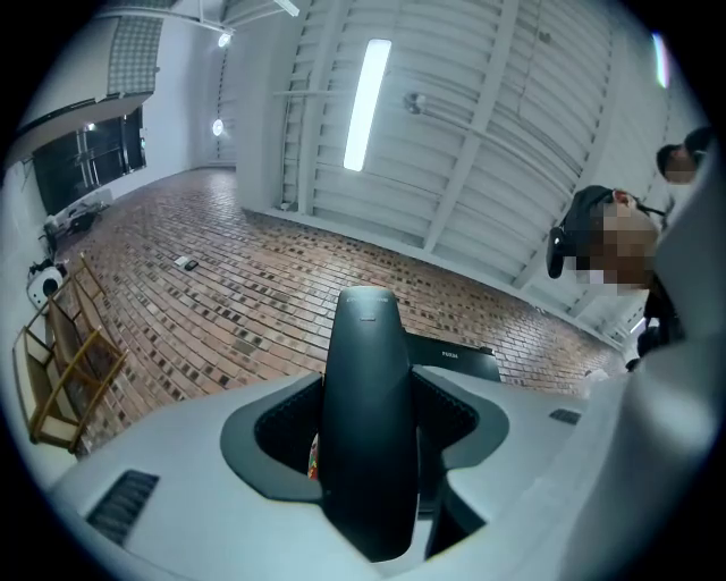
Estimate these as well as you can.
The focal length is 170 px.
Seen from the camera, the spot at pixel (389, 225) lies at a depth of 1.99m.
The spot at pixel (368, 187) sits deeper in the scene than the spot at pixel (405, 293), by 0.48m.
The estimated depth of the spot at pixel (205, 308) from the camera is 0.77m.
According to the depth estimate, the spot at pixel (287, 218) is 1.72m from the camera.
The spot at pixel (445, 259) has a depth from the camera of 1.94m.
